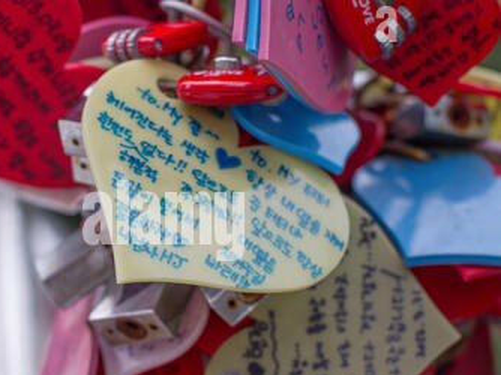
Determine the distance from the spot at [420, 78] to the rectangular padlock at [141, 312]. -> ~11.5 cm
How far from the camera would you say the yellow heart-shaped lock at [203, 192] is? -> Estimated at 31.1 cm.
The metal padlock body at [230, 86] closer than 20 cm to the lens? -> nope
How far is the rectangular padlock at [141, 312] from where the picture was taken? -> Around 33.9 cm.
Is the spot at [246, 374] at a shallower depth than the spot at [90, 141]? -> nope
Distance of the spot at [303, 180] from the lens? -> I'd estimate 33.1 cm.
